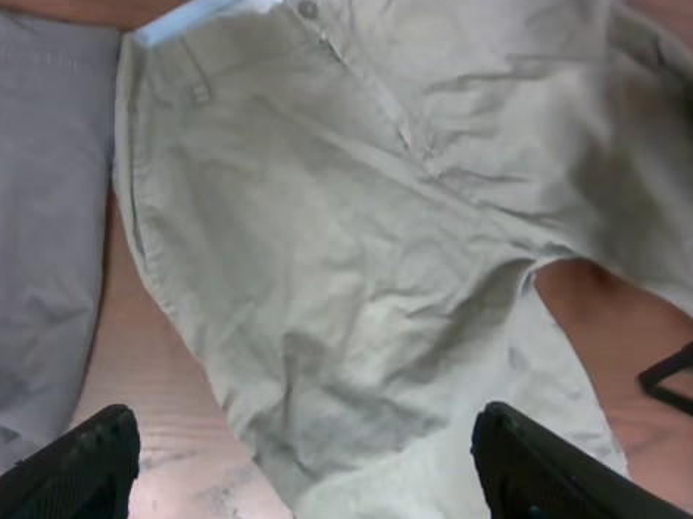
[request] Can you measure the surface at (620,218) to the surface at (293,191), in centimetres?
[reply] 30.7 centimetres
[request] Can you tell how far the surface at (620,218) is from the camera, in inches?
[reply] 18.1 inches
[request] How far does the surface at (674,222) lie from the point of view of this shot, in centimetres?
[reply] 47.7 centimetres
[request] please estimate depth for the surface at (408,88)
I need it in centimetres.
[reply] 40.8 centimetres
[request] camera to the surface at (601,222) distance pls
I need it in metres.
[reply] 0.453 metres
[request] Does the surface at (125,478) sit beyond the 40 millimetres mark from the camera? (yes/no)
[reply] yes
